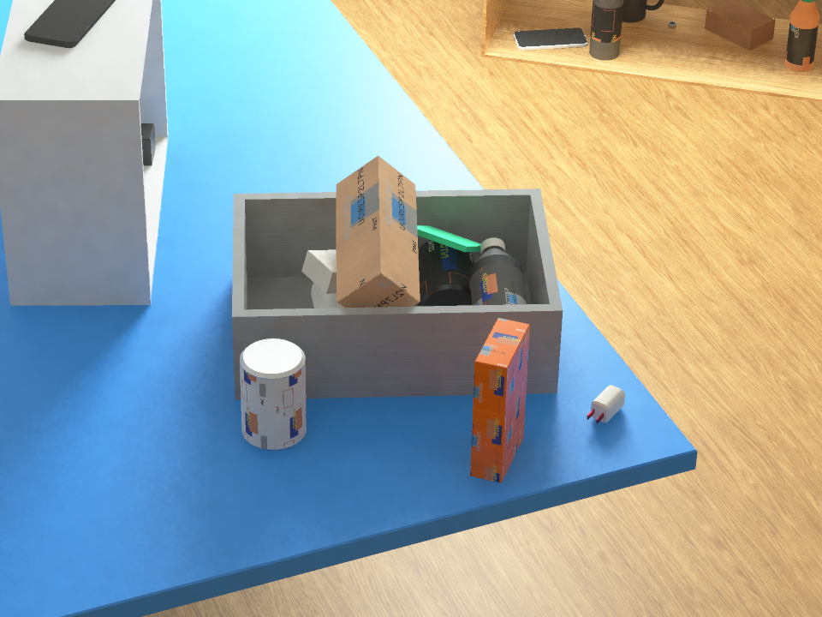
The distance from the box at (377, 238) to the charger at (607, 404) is 0.33 meters.
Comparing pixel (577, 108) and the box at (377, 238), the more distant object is pixel (577, 108).
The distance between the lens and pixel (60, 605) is 2.46 meters.
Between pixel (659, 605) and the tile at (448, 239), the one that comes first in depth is the tile at (448, 239).
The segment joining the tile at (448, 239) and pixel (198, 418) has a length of 0.37 meters.
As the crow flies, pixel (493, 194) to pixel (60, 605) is 0.79 meters.
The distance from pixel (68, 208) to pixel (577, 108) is 1.85 meters.
